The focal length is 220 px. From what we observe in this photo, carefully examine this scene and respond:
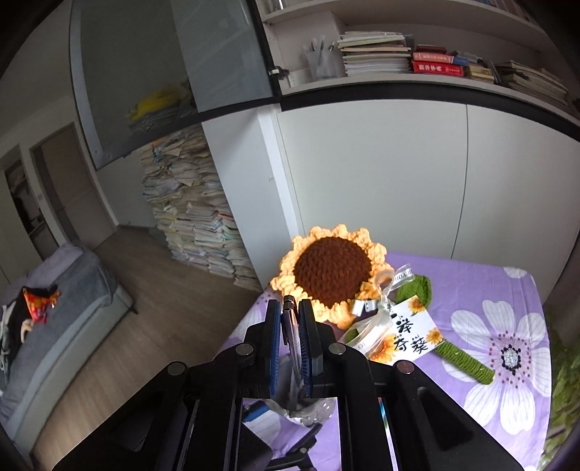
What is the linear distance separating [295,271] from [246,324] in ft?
0.430

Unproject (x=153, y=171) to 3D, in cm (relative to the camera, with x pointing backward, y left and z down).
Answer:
(-108.6, 79.1, -45.0)

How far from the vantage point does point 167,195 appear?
3.751 ft

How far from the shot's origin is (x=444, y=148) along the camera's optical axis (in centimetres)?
41.3

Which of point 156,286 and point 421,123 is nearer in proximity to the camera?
point 421,123

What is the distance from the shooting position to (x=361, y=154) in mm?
540

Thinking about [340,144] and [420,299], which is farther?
[340,144]

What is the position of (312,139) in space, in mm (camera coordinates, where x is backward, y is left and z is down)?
(-576, -69, -306)

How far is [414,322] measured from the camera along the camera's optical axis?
0.893ft

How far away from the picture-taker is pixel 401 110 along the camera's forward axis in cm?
41.4

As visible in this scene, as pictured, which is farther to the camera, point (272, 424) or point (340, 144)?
point (340, 144)

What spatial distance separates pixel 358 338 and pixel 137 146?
1.449ft

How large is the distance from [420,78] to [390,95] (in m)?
0.099

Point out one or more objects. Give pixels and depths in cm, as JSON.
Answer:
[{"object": "dark pen", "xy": [290, 326], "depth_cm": 11.6}, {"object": "gift card", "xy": [406, 333], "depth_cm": 26.6}]

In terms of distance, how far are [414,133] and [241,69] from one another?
1.527ft

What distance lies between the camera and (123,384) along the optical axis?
2.546ft

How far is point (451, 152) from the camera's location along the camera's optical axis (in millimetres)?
410

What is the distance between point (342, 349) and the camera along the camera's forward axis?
3.05 inches
